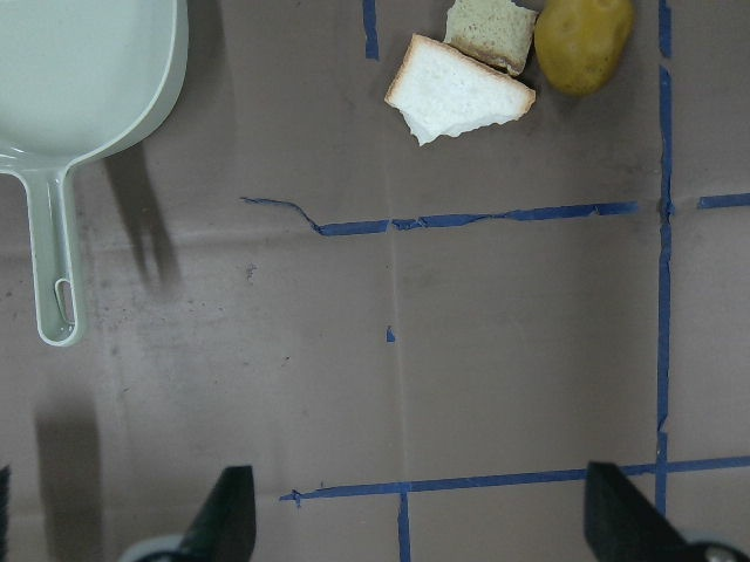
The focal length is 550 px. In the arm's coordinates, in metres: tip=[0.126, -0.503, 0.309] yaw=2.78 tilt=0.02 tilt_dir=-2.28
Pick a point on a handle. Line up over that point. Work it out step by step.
Handle: pixel (55, 256)
Going straight down, the gripper lands at: (389, 314)
Error right in the image ≈ -0.241 m
Error up in the image ≈ 0.058 m
Image right, in the arm's axes = (cos(yaw), sin(yaw)) = (cos(2.78), sin(2.78)) = (-0.935, 0.354)
Image up, in the arm's axes = (-sin(yaw), cos(yaw)) = (-0.354, -0.935)
Move = error right × image right + error up × image up = -0.241 × (-0.935, 0.354) + 0.058 × (-0.354, -0.935) = (0.205, -0.140) m
New position = tip + move = (0.126, -0.503) + (0.205, -0.140) = (0.331, -0.643) m
Distance to move = √(0.205² + (-0.140)²) = 0.248 m
Lined up before moving (within 0.02 m)? 0.248 ≥ 0.02, so no
